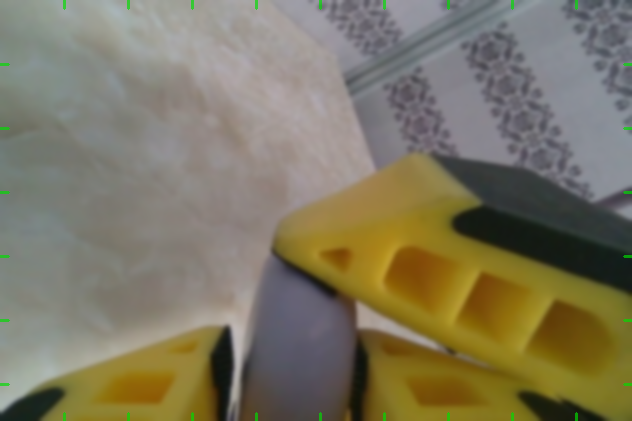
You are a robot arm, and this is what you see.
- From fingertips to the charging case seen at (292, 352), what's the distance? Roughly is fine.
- 2 centimetres
